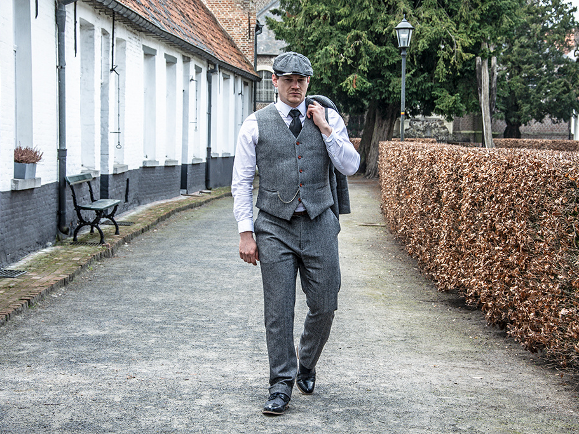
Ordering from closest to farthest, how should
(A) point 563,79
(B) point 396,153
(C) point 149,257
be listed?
(C) point 149,257 < (B) point 396,153 < (A) point 563,79

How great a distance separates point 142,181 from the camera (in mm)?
17036

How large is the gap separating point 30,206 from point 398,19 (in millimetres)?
18956

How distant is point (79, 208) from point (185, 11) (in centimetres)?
1332

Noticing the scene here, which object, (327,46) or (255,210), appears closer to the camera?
(255,210)

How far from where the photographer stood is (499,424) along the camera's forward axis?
14.4 feet

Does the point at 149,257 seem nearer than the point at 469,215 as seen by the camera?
No

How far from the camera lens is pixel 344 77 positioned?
27395 millimetres

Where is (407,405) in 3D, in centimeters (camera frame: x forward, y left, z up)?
(468, -70, -112)

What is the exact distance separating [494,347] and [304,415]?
2.30 m

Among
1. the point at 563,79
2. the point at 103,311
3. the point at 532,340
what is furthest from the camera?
the point at 563,79

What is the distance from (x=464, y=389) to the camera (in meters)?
5.03

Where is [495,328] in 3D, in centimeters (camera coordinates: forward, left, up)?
(679, -178, -96)

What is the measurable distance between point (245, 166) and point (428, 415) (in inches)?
69.9

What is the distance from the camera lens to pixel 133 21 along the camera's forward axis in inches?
560

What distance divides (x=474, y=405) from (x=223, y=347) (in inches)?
80.9

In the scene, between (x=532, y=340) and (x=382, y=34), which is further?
(x=382, y=34)

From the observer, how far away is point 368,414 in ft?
14.7

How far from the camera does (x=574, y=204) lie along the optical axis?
16.5ft

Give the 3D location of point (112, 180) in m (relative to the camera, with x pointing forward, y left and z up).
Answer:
(14.46, 3.23, 0.67)

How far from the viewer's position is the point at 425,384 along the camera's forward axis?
512 centimetres

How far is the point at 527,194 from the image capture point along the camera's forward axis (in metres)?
5.88

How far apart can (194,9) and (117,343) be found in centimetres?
2064
